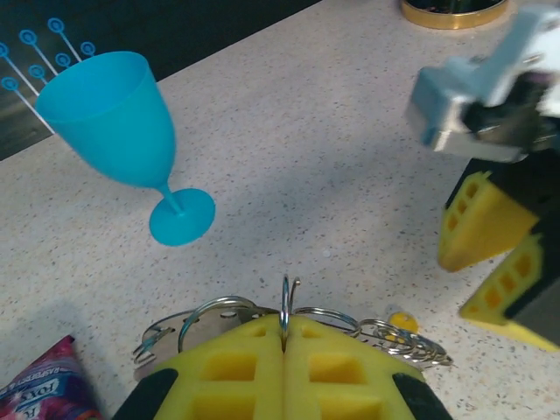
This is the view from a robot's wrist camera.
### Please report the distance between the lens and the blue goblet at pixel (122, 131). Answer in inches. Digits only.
9.2

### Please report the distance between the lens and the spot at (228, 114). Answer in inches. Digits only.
18.4

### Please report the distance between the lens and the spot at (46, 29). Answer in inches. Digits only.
17.3

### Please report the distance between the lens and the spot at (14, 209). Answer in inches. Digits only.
16.9

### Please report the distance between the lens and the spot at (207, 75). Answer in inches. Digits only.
21.1

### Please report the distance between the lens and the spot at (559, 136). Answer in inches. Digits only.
4.7

